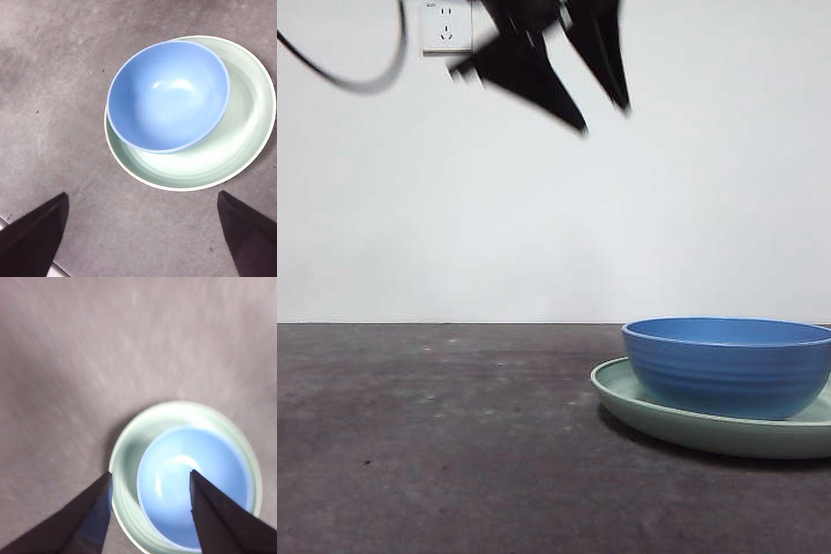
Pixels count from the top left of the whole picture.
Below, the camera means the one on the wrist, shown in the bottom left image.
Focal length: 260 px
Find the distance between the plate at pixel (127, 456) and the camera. About 13.1 inches from the camera.
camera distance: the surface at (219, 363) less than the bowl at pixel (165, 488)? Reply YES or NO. NO.
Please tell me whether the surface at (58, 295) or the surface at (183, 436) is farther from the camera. That would be the surface at (58, 295).
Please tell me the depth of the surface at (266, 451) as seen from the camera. Depth: 15.1 inches.
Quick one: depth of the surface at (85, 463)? The surface at (85, 463) sits about 13.0 inches away.
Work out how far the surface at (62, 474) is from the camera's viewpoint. Approximately 12.6 inches.
